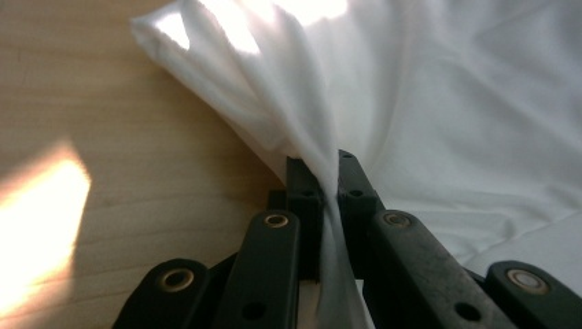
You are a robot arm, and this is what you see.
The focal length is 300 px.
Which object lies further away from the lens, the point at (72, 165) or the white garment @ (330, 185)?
The point at (72, 165).
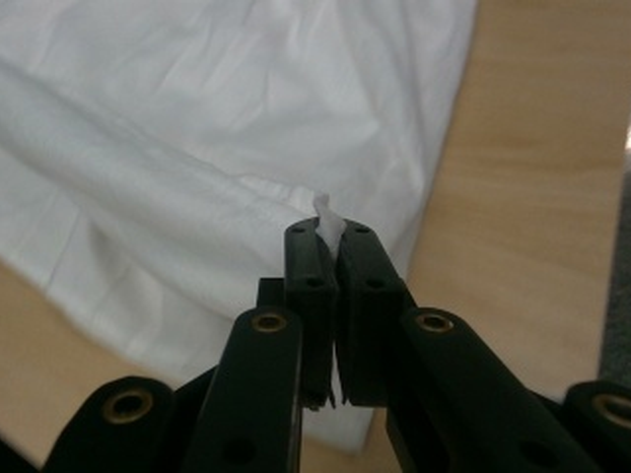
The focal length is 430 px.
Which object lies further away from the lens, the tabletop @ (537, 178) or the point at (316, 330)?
The tabletop @ (537, 178).
